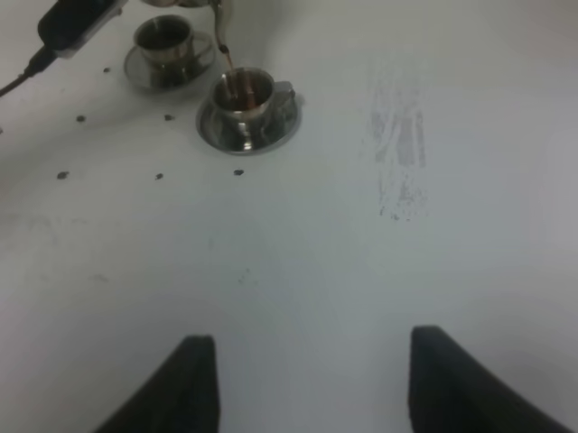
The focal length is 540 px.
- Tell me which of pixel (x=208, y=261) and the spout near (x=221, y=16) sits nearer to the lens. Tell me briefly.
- Pixel (x=208, y=261) is nearer.
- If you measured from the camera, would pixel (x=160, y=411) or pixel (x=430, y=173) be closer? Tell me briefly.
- Pixel (x=160, y=411) sits closer.
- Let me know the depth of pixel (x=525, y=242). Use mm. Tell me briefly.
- Approximately 394 mm.
